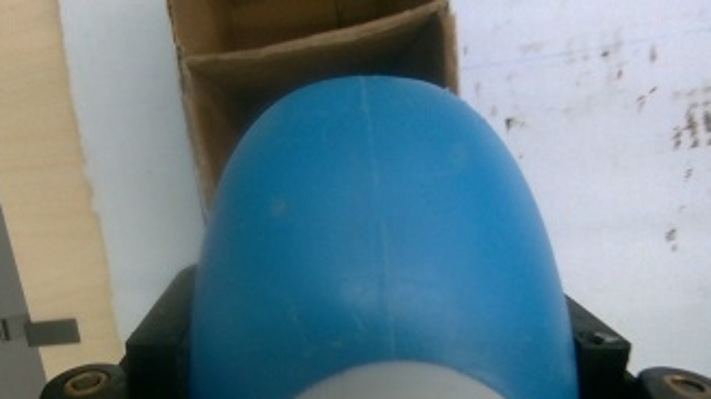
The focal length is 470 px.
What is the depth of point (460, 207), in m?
0.07
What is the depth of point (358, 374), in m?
0.06
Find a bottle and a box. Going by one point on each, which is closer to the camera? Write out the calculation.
Bottle: at (380, 269), depth ≈ 6.7 cm
Box: at (315, 55), depth ≈ 17.9 cm
Depths: 6.7 < 17.9
Answer: bottle
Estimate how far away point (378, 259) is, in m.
0.07
